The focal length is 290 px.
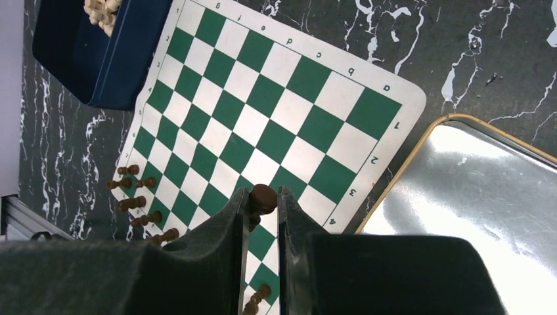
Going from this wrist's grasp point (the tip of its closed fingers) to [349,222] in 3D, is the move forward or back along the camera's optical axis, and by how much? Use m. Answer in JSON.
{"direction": "forward", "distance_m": 0.128}

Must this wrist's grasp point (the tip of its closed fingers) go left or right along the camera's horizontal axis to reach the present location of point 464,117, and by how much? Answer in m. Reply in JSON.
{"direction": "right", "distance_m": 0.129}

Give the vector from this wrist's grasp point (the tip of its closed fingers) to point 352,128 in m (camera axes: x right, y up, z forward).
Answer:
(0.078, 0.048, 0.122)

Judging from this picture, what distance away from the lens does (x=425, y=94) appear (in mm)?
241

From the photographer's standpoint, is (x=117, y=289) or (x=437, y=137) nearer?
(x=117, y=289)

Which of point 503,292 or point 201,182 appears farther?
point 201,182

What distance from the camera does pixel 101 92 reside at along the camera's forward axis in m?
0.367

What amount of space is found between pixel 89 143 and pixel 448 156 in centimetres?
52.3

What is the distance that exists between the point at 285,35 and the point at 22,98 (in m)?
0.613

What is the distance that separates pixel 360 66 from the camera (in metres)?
0.264

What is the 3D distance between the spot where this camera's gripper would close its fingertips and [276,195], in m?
0.007

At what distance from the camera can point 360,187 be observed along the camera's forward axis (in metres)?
0.271

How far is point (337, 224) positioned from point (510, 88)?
0.181m

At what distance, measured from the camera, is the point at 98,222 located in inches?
18.92

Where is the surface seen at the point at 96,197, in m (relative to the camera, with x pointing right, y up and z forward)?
(-0.310, -0.062, 0.478)

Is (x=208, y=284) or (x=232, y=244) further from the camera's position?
(x=232, y=244)

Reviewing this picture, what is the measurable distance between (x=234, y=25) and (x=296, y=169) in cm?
18.1

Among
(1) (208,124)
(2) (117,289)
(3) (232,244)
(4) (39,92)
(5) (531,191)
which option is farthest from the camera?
(4) (39,92)

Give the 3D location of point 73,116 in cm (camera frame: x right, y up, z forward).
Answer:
(-35.9, 7.7, 49.4)

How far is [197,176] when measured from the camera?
1.200ft

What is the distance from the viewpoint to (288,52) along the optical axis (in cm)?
29.8

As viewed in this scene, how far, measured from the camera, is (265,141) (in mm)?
316

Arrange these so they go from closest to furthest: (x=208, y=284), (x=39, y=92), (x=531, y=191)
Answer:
(x=208, y=284) < (x=531, y=191) < (x=39, y=92)

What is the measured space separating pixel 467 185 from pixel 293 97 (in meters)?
0.177

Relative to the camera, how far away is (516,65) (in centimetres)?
21.2

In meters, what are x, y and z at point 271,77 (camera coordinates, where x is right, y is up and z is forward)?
(-0.008, 0.090, 0.308)

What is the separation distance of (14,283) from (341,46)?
0.935ft
